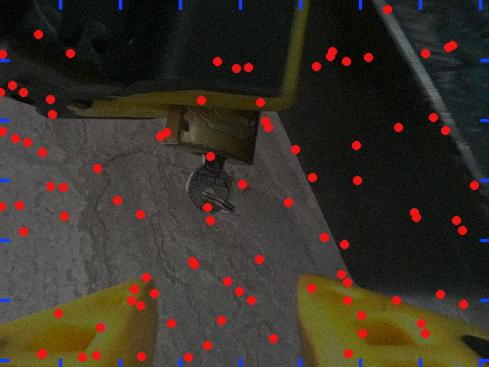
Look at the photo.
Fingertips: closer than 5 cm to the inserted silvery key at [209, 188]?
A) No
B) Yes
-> B)
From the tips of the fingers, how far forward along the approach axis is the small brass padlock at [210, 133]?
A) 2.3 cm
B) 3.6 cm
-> B)
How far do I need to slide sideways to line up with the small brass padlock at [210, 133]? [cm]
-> Left 0.5 cm
